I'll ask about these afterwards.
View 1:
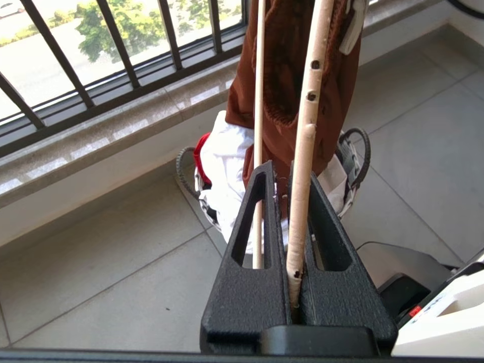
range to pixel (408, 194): 109.2 centimetres
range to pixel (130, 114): 92.1 centimetres
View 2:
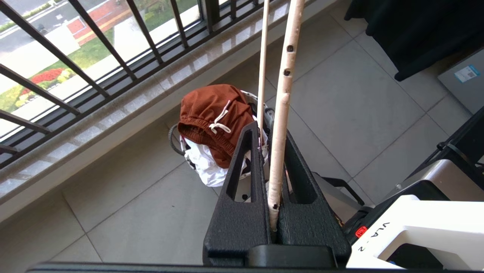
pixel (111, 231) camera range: 117.7 centimetres
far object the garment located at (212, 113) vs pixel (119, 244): pixel (119, 244)
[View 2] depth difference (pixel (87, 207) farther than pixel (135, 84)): 17.3 centimetres
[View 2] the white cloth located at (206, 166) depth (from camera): 89.4 centimetres
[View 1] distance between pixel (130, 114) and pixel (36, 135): 23.4 centimetres
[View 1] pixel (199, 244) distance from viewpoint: 102.4 centimetres
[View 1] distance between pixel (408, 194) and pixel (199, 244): 71.2 centimetres
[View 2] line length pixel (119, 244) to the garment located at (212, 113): 81.9 centimetres
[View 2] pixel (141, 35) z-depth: 90.5 centimetres
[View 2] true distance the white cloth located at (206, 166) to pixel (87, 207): 72.4 centimetres
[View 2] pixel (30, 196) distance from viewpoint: 108.0 centimetres
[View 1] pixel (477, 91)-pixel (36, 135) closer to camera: pixel (36, 135)
